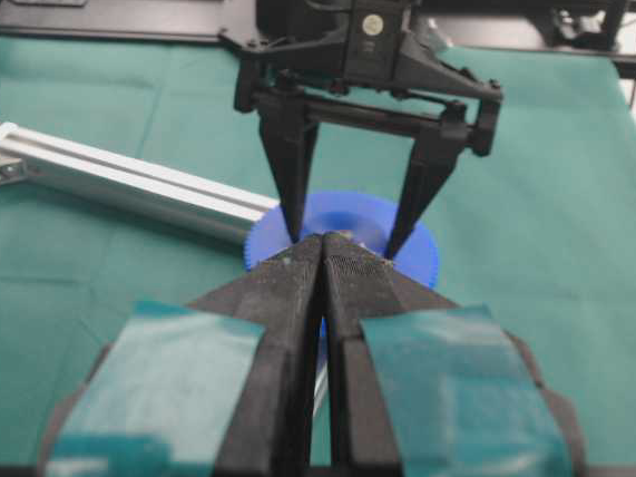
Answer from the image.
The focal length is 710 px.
<question>Check: the point at (169, 285) nearer than 300 mm to camera?
Options: No | Yes</question>
<answer>No</answer>
<question>How much distance separates the camera from the point at (336, 171)?
Options: 333 mm | 202 mm | 910 mm | 551 mm</question>
<answer>551 mm</answer>
<question>How far does the point at (336, 171) sit from the point at (302, 266)?
Options: 460 mm | 53 mm | 108 mm | 223 mm</question>
<answer>460 mm</answer>
<question>I'm trying to figure out how much farther back the point at (633, 217) is than the point at (624, 323). Any idea?
Options: 34 mm | 71 mm | 8 mm | 16 mm</question>
<answer>71 mm</answer>
